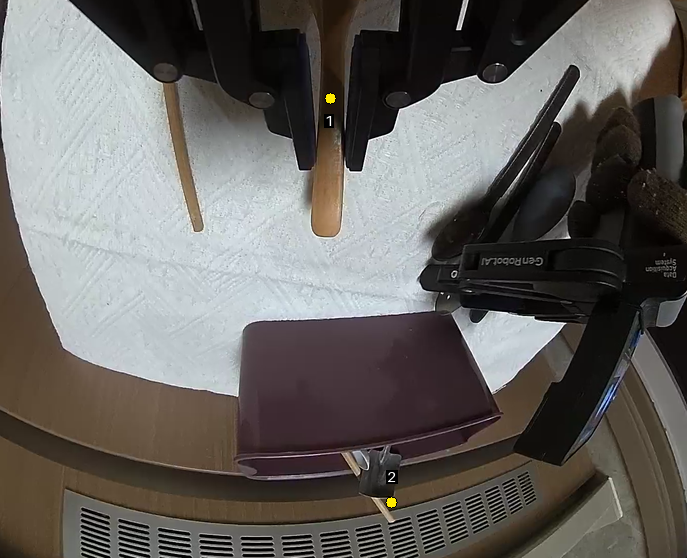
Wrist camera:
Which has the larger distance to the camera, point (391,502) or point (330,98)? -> point (391,502)
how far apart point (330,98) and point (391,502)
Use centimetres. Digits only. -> 36
